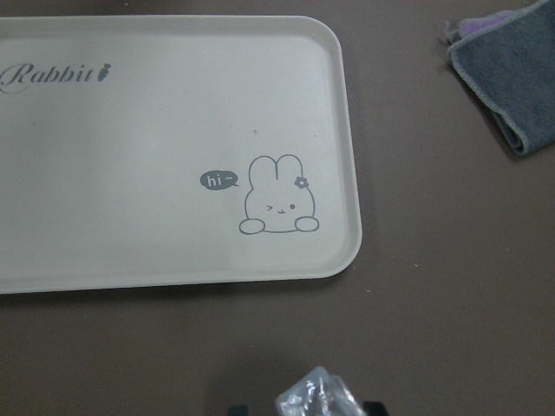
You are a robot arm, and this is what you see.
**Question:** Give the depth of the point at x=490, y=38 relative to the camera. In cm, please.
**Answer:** 34.9 centimetres

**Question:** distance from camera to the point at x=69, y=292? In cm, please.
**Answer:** 27.9 centimetres

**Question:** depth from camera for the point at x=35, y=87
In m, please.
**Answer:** 0.319 metres

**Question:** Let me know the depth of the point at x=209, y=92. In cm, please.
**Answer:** 32.8 centimetres

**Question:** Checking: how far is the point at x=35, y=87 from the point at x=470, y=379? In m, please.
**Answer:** 0.394 metres

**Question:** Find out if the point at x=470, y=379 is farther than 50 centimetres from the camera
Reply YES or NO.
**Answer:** NO

